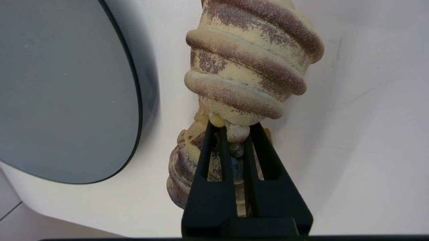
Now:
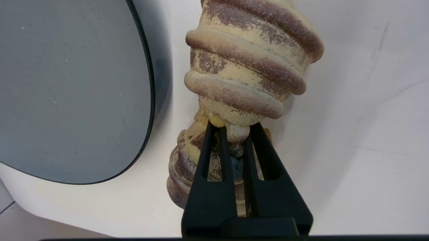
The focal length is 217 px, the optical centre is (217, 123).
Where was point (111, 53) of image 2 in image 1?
[101, 64]
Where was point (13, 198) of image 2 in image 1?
[21, 198]
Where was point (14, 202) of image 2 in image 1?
[21, 202]
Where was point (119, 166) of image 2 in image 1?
[114, 167]
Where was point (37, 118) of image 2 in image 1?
[38, 124]
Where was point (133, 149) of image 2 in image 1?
[125, 152]
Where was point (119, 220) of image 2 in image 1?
[119, 217]
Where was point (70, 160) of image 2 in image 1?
[69, 163]
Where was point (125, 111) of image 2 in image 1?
[117, 116]
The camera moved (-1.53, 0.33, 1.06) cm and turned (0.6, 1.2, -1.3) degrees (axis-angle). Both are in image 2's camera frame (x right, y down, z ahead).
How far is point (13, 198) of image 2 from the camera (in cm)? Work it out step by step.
Same point in image 1: (21, 198)
Lens distortion: small
Without the rotation = (21, 198) rotated by (-0.6, -1.2, 1.3) degrees = (10, 197)
Disparity in x = 10 - 13 = -3 px, too small to triangulate
Depth by eye ≈ 29.4 cm
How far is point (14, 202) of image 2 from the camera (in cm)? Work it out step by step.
Same point in image 1: (21, 202)
Lens distortion: small
Without the rotation = (21, 202) rotated by (-0.6, -1.2, 1.3) degrees = (10, 202)
Disparity in x = 10 - 14 = -4 px, too small to triangulate
Depth by eye ≈ 29.2 cm
